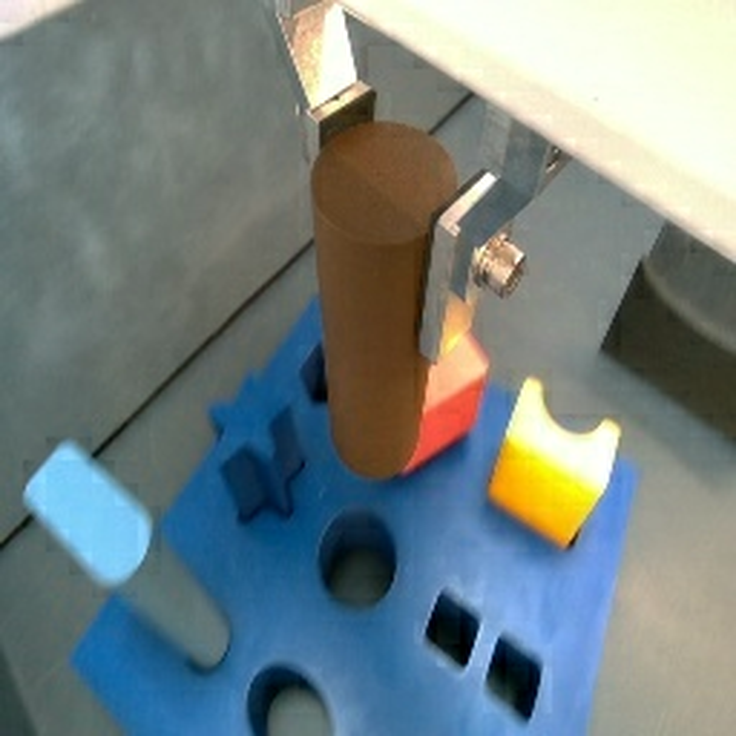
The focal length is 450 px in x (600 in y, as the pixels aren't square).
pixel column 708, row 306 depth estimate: 370 mm
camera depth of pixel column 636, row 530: 297 mm
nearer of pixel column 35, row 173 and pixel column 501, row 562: pixel column 501, row 562
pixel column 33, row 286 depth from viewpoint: 312 mm
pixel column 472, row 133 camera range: 517 mm
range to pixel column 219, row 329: 384 mm
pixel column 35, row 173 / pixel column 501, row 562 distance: 361 mm
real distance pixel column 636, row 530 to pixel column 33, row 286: 432 mm
